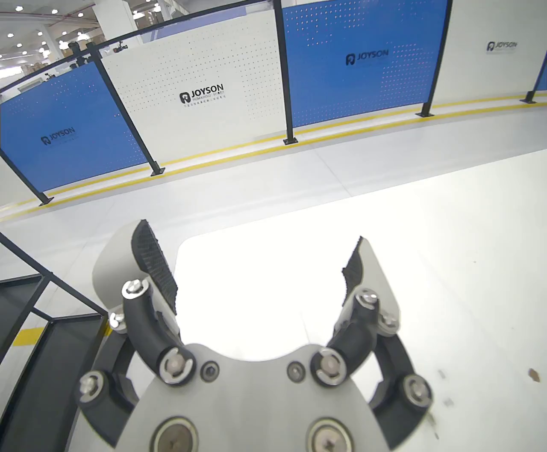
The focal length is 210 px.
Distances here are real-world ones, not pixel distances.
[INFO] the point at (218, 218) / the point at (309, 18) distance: 165 cm
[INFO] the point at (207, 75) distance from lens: 159 cm
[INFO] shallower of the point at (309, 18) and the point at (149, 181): the point at (309, 18)
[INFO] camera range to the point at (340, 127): 203 cm
